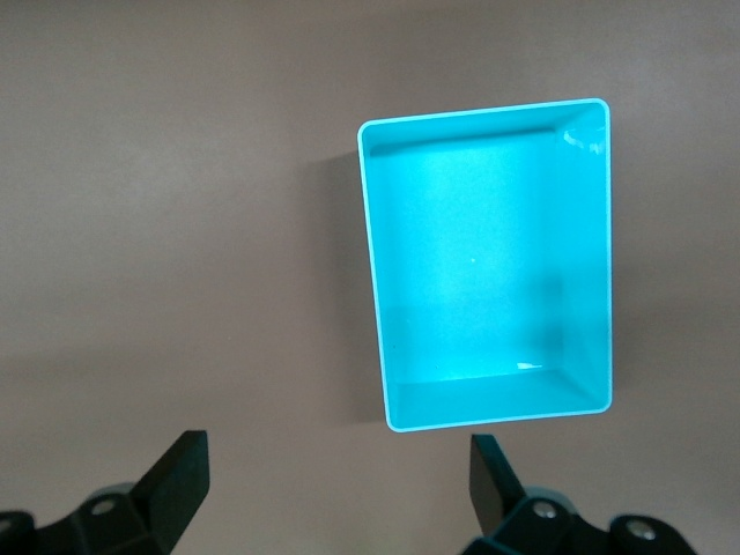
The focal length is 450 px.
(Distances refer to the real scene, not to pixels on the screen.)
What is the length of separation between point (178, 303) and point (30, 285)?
0.183 m

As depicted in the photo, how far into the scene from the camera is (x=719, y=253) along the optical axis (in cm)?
53.3

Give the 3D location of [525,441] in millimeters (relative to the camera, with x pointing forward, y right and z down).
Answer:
(573, 196, 208)

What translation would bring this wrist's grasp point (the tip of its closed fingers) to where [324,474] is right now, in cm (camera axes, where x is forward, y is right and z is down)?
(41.9, -5.3, 19.6)

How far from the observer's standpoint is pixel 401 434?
573mm

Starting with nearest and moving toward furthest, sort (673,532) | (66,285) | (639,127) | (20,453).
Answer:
(673,532), (639,127), (66,285), (20,453)

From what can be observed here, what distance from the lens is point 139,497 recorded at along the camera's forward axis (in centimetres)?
11.3

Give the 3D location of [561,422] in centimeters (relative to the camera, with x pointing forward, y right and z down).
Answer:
(56.9, 24.1, 18.3)

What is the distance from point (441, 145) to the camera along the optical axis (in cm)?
51.7

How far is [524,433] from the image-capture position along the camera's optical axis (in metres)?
0.571

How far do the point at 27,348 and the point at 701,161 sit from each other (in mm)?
848

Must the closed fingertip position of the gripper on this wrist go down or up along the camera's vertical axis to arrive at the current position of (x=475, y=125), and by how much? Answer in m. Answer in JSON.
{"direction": "up", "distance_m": 0.219}

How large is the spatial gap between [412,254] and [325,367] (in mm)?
176

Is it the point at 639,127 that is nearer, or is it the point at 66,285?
the point at 639,127

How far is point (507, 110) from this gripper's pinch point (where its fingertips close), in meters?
0.361

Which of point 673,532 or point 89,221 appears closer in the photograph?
point 673,532

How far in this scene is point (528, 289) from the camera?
54.4 cm

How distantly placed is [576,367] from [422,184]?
28.5 centimetres

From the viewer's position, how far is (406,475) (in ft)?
1.910

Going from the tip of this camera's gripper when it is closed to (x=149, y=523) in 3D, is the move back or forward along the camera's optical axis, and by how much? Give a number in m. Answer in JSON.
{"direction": "back", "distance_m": 0.051}

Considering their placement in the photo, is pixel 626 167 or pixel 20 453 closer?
pixel 626 167

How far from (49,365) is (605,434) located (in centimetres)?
71.4

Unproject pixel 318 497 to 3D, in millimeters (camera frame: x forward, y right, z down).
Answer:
(588, -72, 289)

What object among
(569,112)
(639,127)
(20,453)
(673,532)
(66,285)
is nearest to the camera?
(673,532)

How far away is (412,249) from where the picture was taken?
1.760 ft

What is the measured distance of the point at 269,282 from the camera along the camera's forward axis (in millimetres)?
542

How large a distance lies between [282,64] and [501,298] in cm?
37.3
